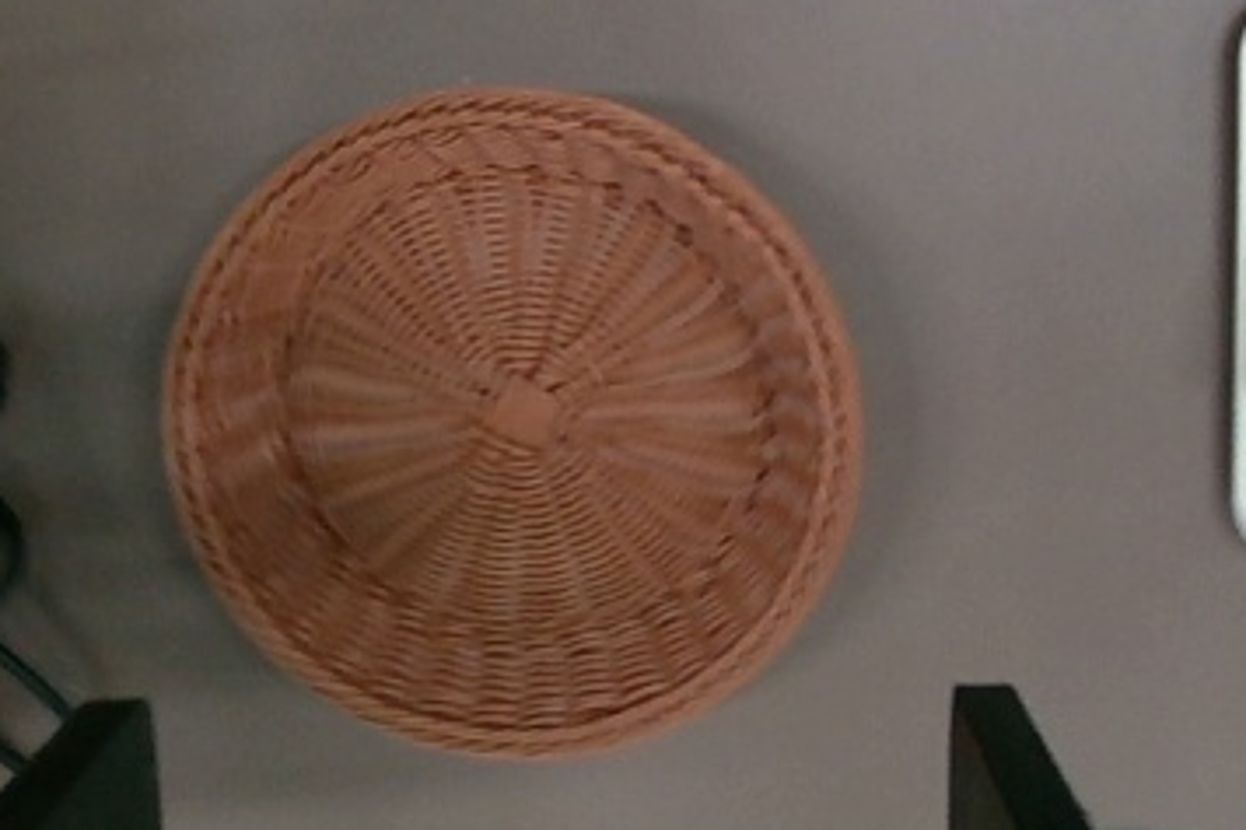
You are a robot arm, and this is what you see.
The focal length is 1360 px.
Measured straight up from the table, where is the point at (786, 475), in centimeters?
Its height is 3.3 cm.
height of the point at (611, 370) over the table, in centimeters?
It's 1.5 cm up.
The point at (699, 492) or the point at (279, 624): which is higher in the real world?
It's the point at (279, 624).
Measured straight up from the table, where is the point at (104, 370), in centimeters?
Its height is 0.0 cm.
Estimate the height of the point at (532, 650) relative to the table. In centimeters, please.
Its height is 2.1 cm.
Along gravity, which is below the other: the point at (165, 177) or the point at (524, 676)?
The point at (165, 177) is lower.
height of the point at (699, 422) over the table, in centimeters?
It's 1.7 cm up.
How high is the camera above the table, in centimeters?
The camera is at 60.2 cm.
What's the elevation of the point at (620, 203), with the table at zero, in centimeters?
Its height is 1.6 cm.
